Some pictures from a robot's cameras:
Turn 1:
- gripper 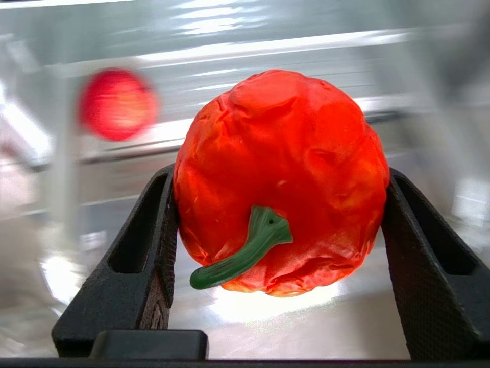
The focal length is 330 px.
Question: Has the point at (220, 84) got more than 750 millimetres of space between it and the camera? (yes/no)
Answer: No.

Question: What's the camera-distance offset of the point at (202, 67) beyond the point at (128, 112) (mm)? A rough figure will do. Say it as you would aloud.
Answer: Seventy-one millimetres.

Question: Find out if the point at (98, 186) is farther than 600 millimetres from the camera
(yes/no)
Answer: No.

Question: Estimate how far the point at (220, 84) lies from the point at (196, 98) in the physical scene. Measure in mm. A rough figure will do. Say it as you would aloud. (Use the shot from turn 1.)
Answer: Thirty-seven millimetres.

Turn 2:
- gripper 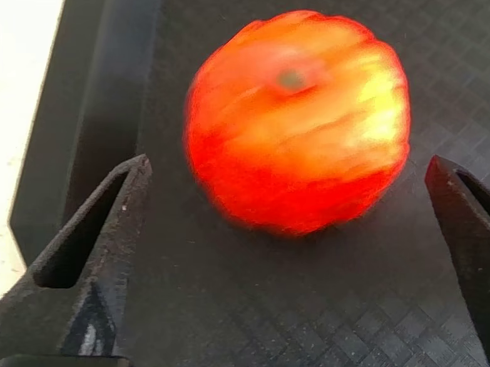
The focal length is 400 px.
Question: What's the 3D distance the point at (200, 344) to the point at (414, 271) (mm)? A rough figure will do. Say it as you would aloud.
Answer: Ninety-seven millimetres.

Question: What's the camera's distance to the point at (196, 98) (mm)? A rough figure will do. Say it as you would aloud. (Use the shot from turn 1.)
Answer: Four hundred forty-nine millimetres.

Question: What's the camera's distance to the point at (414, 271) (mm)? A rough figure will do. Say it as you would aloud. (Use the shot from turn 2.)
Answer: One hundred sixty-eight millimetres.

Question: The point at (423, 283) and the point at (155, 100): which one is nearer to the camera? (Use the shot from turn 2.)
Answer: The point at (423, 283).

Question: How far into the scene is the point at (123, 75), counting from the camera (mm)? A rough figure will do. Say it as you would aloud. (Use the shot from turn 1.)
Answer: Three hundred ninety-two millimetres.

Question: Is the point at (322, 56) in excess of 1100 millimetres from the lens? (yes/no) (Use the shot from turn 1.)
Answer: No.

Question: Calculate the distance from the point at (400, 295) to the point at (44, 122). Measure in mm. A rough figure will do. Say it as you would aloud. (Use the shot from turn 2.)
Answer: One hundred eighty-six millimetres.

